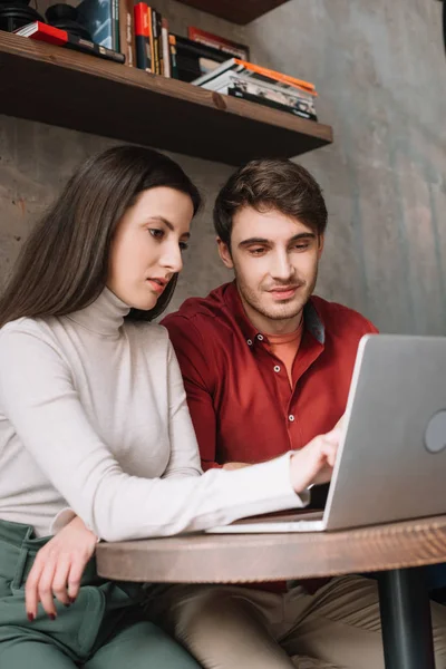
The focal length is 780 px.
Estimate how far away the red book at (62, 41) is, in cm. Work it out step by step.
Endpoints: (17, 29), (124, 58)
Real size: about 26.5 cm
Size in pixels = sqrt((124 - 17)^2 + (58 - 29)^2) = 111 px
Distance = focal length * real size / size in pixels = 780 * 26.5 / 111 = 186.2 cm
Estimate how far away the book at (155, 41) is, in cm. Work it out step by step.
Endpoints: (155, 9), (157, 74)
Real size: about 18.3 cm
Size in pixels = sqrt((157 - 155)^2 + (74 - 9)^2) = 65 px
Distance = focal length * real size / size in pixels = 780 * 18.3 / 65 = 219.6 cm
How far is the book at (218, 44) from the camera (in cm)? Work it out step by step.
Endpoints: (187, 32), (249, 54)
Real size: about 21.5 cm
Size in pixels = sqrt((249 - 187)^2 + (54 - 32)^2) = 66 px
Distance = focal length * real size / size in pixels = 780 * 21.5 / 66 = 254.1 cm
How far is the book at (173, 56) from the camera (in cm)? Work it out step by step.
Endpoints: (172, 34), (174, 78)
Real size: about 12.9 cm
Size in pixels = sqrt((174 - 172)^2 + (78 - 34)^2) = 44 px
Distance = focal length * real size / size in pixels = 780 * 12.9 / 44 = 228.7 cm
